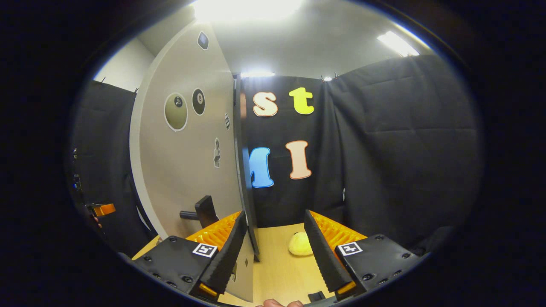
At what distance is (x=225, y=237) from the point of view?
0.087 metres

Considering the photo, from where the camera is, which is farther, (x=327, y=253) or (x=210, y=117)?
(x=210, y=117)

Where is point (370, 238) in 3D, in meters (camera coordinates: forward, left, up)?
(0.062, -0.070, -0.067)

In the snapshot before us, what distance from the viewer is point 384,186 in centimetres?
58.3

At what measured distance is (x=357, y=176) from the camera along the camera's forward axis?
2.490 ft

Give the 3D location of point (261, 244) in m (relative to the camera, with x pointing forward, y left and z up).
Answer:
(0.645, 0.071, -0.589)

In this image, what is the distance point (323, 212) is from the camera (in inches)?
37.31

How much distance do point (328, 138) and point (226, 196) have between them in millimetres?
897

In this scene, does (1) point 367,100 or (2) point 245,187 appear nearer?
(2) point 245,187

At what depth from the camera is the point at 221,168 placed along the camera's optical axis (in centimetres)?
28.4

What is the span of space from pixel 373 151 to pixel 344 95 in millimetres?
549

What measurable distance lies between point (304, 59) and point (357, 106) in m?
0.778

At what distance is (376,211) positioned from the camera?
588 millimetres

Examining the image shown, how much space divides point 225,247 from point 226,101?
1.207 feet

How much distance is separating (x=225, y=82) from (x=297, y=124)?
0.730 metres

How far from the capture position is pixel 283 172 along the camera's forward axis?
3.028ft

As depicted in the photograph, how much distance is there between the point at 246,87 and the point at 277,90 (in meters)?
0.250

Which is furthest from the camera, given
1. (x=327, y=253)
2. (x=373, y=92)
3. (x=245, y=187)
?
(x=373, y=92)

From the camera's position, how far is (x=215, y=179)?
0.816ft

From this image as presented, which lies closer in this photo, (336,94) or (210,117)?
(210,117)

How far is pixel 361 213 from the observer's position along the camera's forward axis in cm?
67.5

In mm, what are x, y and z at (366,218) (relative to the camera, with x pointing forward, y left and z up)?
(639, -590, -444)

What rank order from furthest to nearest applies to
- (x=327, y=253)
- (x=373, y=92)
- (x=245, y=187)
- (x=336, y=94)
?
(x=336, y=94)
(x=373, y=92)
(x=245, y=187)
(x=327, y=253)
